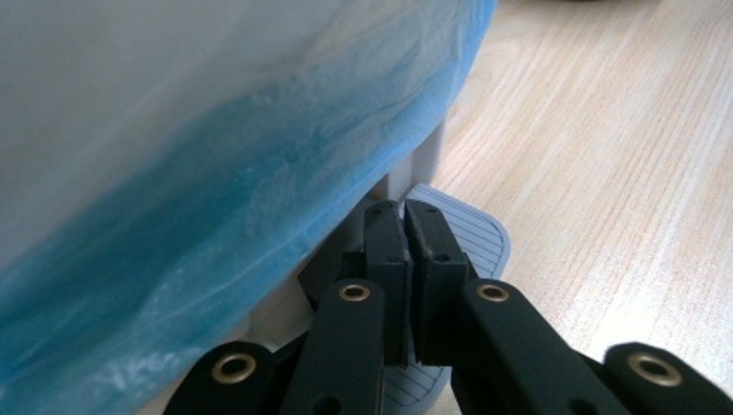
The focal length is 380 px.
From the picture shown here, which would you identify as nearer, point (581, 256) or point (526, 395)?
point (526, 395)

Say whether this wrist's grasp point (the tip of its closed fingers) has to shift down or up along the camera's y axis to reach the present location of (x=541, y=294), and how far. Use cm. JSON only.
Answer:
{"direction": "down", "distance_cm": 1.9}

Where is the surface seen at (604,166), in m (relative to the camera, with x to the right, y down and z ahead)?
(0.090, -0.016, 0.142)

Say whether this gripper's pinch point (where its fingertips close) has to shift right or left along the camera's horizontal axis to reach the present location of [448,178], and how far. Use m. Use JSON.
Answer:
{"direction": "right", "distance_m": 0.022}

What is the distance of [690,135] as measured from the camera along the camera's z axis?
14.6cm

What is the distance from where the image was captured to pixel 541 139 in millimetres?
154

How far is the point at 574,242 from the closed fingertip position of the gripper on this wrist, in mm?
61

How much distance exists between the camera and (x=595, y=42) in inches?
7.43

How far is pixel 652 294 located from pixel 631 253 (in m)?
0.014

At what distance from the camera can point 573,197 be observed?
135mm

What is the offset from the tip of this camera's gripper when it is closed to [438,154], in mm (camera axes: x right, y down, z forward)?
(17, -27, 27)

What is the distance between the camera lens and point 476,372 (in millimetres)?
62

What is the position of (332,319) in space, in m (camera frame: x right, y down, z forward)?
(-0.006, 0.018, 0.061)

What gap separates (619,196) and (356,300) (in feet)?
0.381

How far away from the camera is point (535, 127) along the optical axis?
0.158 metres

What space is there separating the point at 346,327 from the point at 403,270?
0.070 feet

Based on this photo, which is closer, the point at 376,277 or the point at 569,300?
the point at 376,277

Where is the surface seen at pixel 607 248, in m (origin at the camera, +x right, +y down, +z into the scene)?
(0.079, 0.013, 0.122)

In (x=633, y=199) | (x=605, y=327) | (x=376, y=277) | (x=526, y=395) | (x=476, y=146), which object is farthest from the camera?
(x=476, y=146)

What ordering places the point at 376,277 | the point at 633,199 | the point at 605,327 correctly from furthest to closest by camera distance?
1. the point at 633,199
2. the point at 605,327
3. the point at 376,277

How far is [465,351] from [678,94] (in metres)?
0.168

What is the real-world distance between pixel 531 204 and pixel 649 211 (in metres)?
0.039

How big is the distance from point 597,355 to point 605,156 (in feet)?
0.261

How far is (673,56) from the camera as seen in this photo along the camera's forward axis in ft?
0.577

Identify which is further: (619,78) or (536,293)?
(619,78)

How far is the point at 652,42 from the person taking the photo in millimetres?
184

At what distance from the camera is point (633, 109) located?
15.8cm
